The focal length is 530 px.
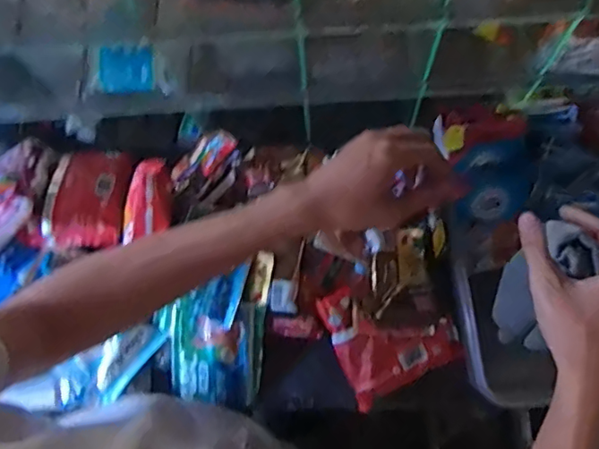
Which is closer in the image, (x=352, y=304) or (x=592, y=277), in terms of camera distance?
(x=592, y=277)

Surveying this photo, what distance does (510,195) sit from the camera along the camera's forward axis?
1.881 feet

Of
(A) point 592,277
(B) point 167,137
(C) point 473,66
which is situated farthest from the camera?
(C) point 473,66

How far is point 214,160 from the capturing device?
596 mm

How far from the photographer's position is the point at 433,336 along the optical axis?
1.926ft

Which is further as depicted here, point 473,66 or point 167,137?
point 473,66

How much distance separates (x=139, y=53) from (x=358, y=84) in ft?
0.880

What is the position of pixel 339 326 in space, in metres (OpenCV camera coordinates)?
(0.044, 0.108, 0.588)

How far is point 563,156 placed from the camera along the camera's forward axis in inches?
23.66

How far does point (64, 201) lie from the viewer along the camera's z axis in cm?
61.8

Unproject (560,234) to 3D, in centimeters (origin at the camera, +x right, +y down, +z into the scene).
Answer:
(20.9, 0.7, 42.4)

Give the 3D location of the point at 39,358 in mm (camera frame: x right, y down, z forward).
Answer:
(-208, 106, 447)

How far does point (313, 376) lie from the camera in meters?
0.631

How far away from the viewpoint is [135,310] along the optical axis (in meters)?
0.471

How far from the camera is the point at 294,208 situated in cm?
46.7

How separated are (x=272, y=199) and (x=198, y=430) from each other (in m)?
0.204

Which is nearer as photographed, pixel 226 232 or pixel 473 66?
pixel 226 232

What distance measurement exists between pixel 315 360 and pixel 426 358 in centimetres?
12.9

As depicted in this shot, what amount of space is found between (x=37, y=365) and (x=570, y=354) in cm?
41.8

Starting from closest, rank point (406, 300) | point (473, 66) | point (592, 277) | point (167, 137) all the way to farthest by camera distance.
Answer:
point (592, 277) → point (406, 300) → point (167, 137) → point (473, 66)

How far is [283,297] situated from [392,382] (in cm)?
14.6

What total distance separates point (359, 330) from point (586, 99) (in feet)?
1.236

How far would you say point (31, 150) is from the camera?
639 millimetres
